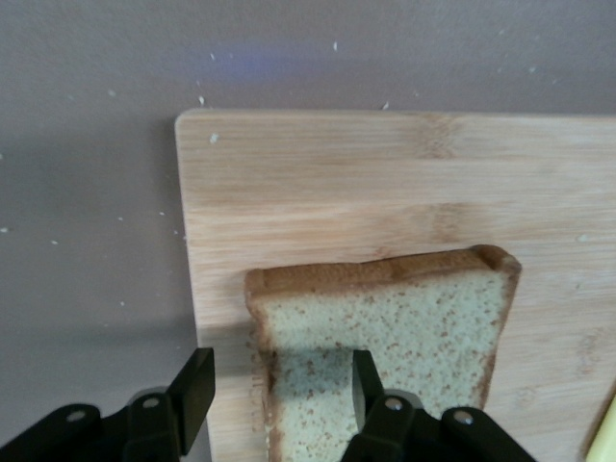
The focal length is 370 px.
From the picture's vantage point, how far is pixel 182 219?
156 mm

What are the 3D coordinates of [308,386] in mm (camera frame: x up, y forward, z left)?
(-66, 158, 1)

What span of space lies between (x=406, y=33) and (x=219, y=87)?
7.5 cm

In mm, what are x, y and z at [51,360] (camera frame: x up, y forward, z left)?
(-59, 169, 118)

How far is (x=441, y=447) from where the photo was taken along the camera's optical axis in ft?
0.332

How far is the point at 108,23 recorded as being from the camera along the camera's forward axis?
0.126m

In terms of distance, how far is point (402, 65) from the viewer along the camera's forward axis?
14.8 cm

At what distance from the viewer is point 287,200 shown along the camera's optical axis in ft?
0.476

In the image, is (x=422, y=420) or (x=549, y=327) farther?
(x=549, y=327)

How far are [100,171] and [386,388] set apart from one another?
15.0 cm

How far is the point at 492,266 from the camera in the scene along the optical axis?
0.508 ft

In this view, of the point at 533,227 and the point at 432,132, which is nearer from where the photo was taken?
the point at 432,132

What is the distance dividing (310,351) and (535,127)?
0.429 feet

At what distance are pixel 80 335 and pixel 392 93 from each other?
0.172 m

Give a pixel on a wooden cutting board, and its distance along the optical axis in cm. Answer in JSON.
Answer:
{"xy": [338, 184], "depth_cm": 14.6}

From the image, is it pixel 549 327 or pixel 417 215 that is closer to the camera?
pixel 417 215

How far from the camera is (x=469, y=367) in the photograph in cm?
17.0

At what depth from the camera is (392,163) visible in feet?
0.482
